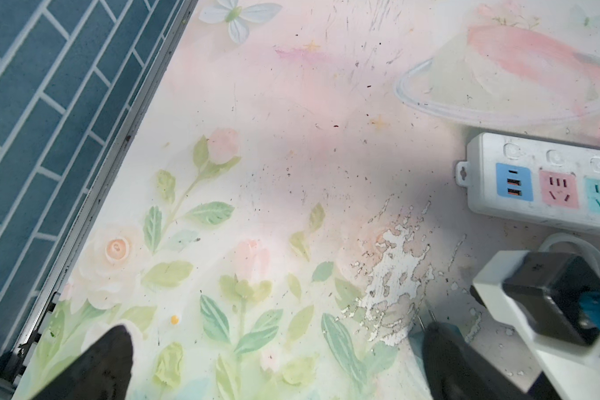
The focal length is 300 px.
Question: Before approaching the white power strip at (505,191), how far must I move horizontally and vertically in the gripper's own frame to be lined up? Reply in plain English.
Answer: Move the gripper 23.3 cm to the right and 7.7 cm down.

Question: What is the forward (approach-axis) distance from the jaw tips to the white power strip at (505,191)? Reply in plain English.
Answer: Approx. 19.4 cm.

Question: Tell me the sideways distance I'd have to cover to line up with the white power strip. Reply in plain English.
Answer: Roughly 23.3 cm to the right.

